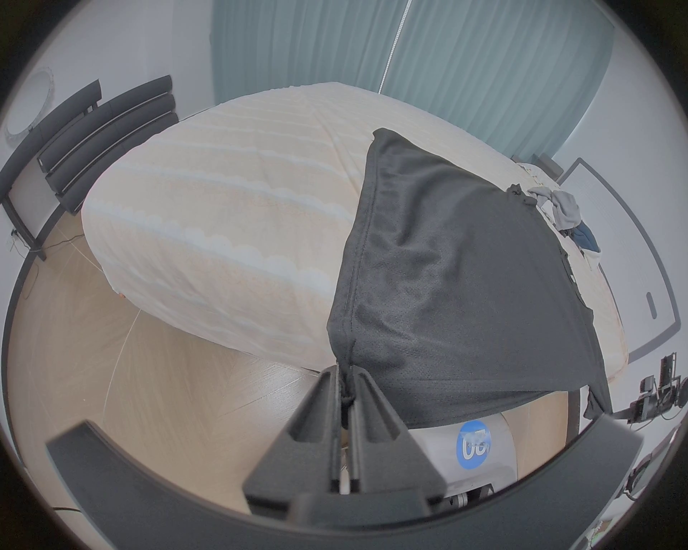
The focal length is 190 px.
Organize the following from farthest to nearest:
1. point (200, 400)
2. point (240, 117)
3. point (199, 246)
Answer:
point (200, 400), point (240, 117), point (199, 246)

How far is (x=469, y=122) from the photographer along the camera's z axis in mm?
1063

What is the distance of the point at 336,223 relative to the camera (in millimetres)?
168

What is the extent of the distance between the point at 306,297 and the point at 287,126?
329mm

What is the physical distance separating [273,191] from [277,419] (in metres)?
0.518

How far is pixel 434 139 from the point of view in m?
0.439

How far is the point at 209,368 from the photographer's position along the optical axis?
0.410 m

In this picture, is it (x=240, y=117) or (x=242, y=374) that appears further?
(x=242, y=374)

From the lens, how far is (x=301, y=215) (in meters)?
0.163

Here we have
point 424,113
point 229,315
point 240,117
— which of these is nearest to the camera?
point 229,315

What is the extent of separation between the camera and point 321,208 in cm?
17.4

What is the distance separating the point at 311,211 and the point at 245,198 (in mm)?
66

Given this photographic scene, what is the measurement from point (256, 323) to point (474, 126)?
77.39 inches

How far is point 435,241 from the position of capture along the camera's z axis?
0.583 ft

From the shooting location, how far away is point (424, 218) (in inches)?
7.54

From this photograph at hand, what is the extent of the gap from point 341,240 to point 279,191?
8.5 centimetres

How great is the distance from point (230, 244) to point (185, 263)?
0.165 feet

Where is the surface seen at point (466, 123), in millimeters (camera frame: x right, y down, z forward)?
(1018, -1254, 1077)

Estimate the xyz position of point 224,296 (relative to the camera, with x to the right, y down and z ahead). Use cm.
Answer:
(-10.5, 1.8, 14.7)

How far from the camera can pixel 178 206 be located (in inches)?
5.43

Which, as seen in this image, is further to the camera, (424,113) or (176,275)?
(424,113)

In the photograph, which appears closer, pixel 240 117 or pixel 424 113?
pixel 240 117

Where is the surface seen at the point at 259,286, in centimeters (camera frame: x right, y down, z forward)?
(-6.6, 0.9, 13.9)
